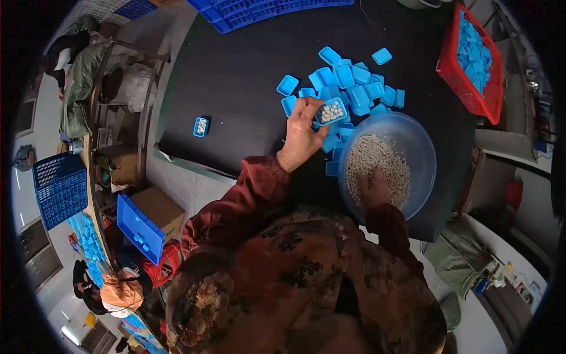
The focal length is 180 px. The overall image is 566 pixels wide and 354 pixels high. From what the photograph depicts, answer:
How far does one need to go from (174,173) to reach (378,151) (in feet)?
4.734

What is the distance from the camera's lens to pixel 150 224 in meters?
1.000

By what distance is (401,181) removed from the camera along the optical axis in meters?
0.484

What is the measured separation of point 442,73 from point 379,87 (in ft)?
0.988

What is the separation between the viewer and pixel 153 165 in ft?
4.109

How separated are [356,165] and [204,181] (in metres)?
1.162

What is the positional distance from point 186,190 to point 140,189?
564mm

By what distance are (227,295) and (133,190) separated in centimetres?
179.2

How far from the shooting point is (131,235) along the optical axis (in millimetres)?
1095

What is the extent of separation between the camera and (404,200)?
47.5cm

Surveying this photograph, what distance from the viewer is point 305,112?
0.278 metres

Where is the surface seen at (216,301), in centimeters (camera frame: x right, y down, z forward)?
(-6.9, 11.1, 13.2)

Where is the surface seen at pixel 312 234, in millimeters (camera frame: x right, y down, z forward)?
(31, 72, 241)

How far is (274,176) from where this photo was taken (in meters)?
0.298

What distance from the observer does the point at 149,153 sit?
124.5 cm

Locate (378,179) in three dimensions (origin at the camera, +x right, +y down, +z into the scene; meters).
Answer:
(0.226, -0.006, 0.421)

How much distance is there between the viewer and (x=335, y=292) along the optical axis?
0.544ft

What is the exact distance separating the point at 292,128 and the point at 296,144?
0.090 ft
